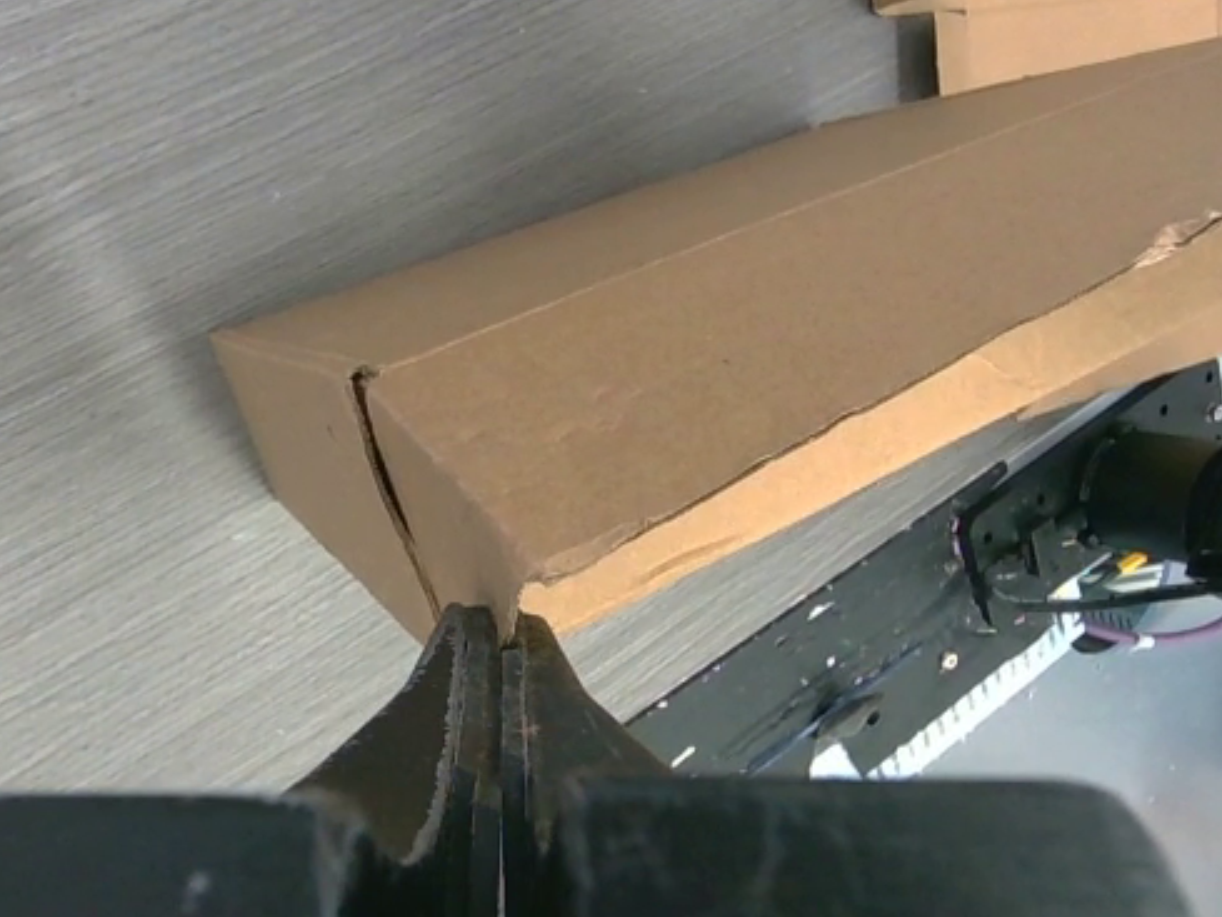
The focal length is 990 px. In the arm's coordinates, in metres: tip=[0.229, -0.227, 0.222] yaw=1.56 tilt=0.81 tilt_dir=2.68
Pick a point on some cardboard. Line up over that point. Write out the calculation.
Cardboard: at (563, 413)
Where the gripper would land: (415, 575)
Offset right in the picture ≈ 0.014 m
Offset up in the picture ≈ 0.031 m
Picture right, in the arm's axes = (cos(yaw), sin(yaw)) = (cos(1.56), sin(1.56)) = (0.011, 1.000)
Picture up, in the arm's axes = (-sin(yaw), cos(yaw)) = (-1.000, 0.011)
Move = offset right × picture right + offset up × picture up = 0.014 × (0.011, 1.000) + 0.031 × (-1.000, 0.011) = (-0.031, 0.014) m
New position = tip + move = (0.229, -0.227) + (-0.031, 0.014) = (0.198, -0.213) m
Length of the move = √((-0.031)² + 0.014²) = 0.034 m
Lined up already (within 0.02 m)? 0.034 ≥ 0.02, so no
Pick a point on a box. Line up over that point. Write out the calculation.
Box: at (985, 46)
Where the gripper would land: (415, 575)
Offset right in the picture ≈ 0.327 m
Offset up in the picture ≈ 0.175 m
Picture right, in the arm's axes = (cos(yaw), sin(yaw)) = (cos(1.56), sin(1.56)) = (0.011, 1.000)
Picture up, in the arm's axes = (-sin(yaw), cos(yaw)) = (-1.000, 0.011)
Move = offset right × picture right + offset up × picture up = 0.327 × (0.011, 1.000) + 0.175 × (-1.000, 0.011) = (-0.171, 0.329) m
New position = tip + move = (0.229, -0.227) + (-0.171, 0.329) = (0.058, 0.102) m
Length of the move = √((-0.171)² + 0.329²) = 0.371 m
Lined up already (within 0.02 m)? 0.371 ≥ 0.02, so no
